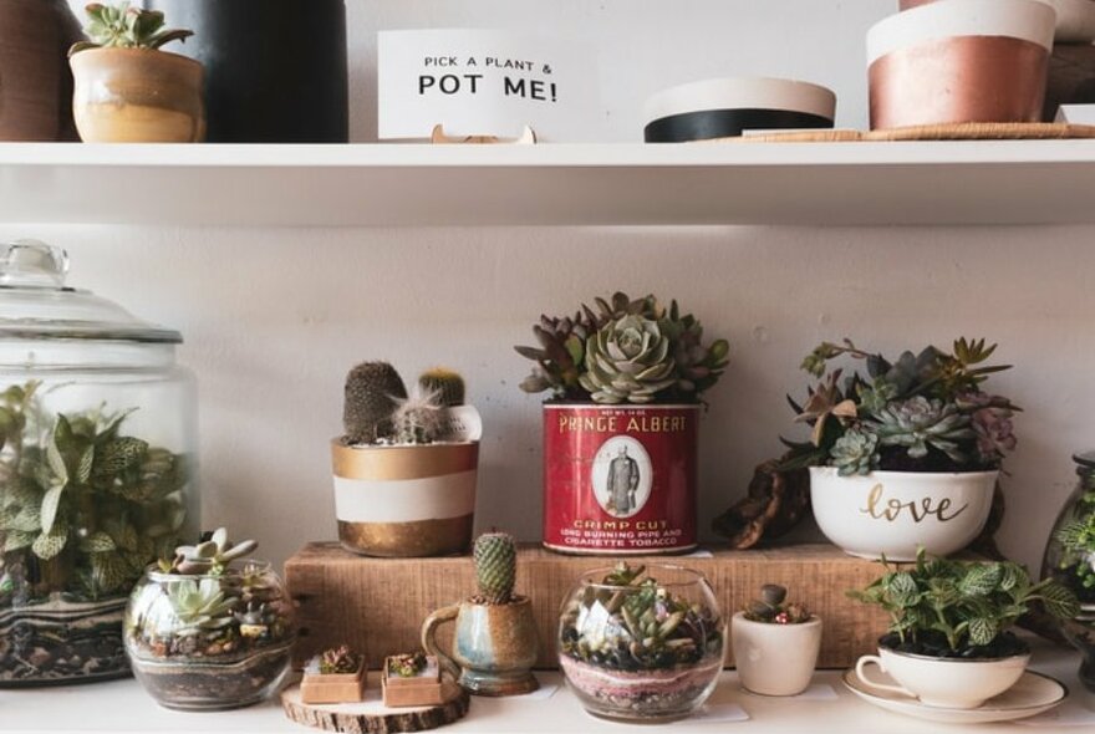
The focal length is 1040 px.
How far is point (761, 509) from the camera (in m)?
0.810
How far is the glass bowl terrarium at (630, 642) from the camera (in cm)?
63.5
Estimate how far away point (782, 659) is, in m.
0.689
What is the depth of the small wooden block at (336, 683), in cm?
65.7
